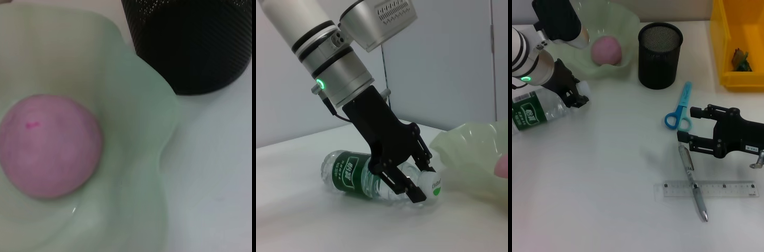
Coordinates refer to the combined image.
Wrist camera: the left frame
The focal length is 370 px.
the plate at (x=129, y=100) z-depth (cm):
22.0
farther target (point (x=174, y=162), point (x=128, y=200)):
point (x=174, y=162)
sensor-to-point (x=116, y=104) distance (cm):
23.1
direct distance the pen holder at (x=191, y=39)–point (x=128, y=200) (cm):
9.6
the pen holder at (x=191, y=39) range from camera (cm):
20.9
